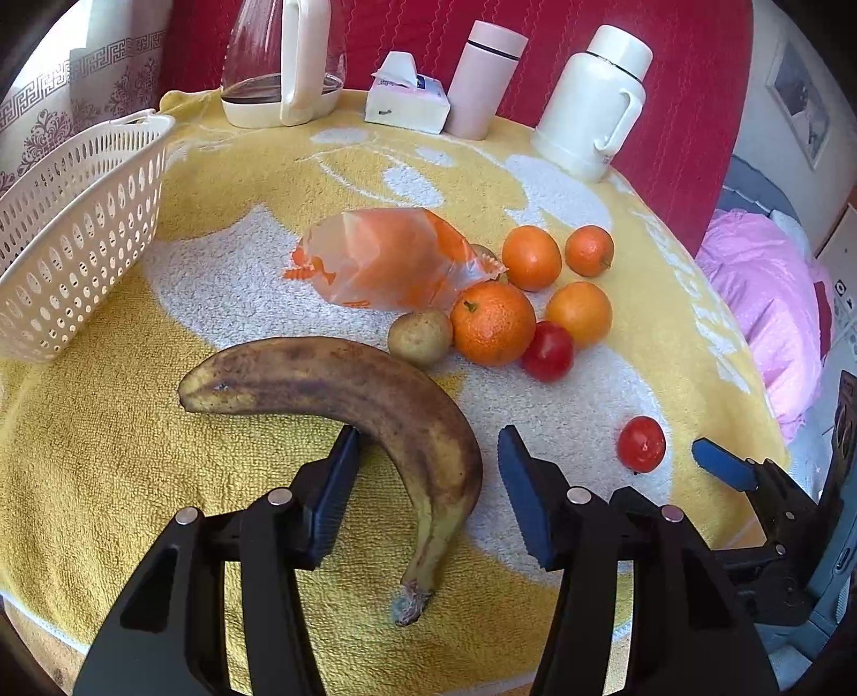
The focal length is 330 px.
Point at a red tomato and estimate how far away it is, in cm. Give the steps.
Location: (549, 358)
Edges: (538, 380), (562, 327)
Span in the image = √((562 − 538)² + (380 − 327)²) = 58 px
Physical span ≈ 2.8 cm
Distance = focal length × physical span ÷ span in the image = 330 × 2.8 ÷ 58 = 15.9 cm
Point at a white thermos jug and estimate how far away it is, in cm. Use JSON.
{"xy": [593, 110], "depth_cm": 30.3}
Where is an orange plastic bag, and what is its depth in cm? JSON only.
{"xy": [400, 259], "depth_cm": 12.4}
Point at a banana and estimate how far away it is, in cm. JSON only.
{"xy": [343, 380], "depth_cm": 10.8}
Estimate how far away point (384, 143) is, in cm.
26.8
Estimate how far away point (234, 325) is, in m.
0.139
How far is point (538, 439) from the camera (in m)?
0.145
